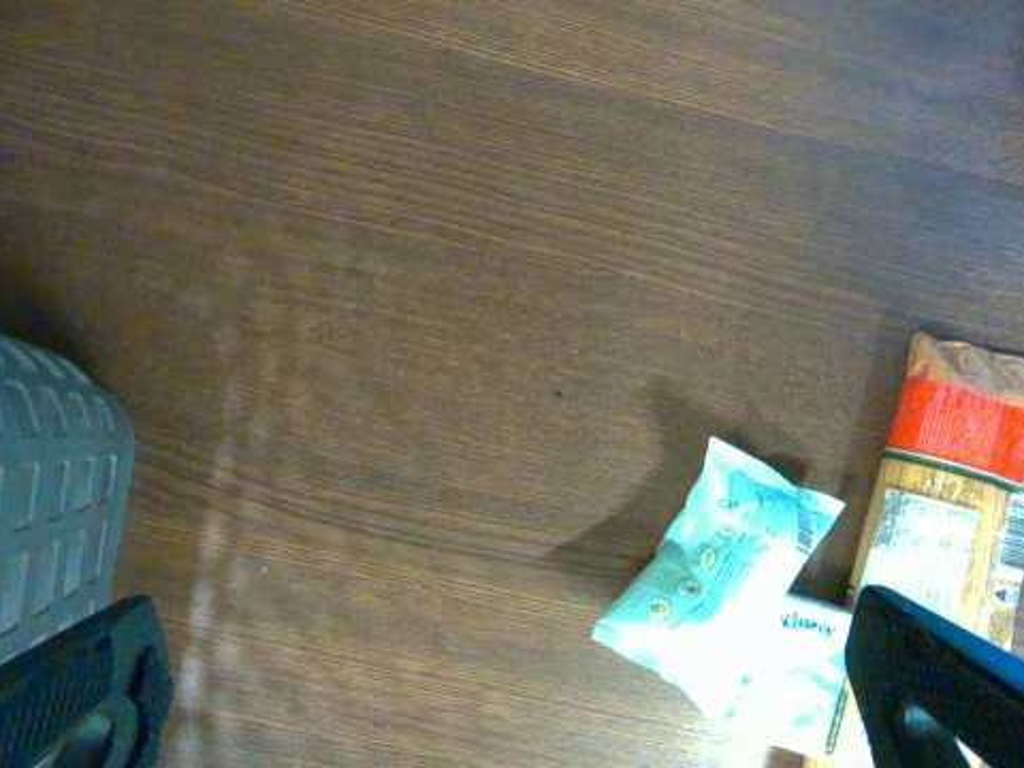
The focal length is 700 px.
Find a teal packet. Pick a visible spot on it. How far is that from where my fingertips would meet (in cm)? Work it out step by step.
Where the fingertips would meet: at (505, 631), depth ≈ 9.5 cm
Teal packet: at (692, 617), depth ≈ 33.6 cm
Forward = object depth − fingertip depth = 33.6 − 9.5 = 24.1 cm
Right of the fingertips ≈ 8.8 cm
Down from the fingertips ≈ 7.9 cm
Distance = √(forward² + right² + down²) = √(24.1² + 8.8² + 7.9²) = 26.8 cm
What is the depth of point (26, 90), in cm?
37.4
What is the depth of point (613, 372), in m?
0.382
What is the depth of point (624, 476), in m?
0.379
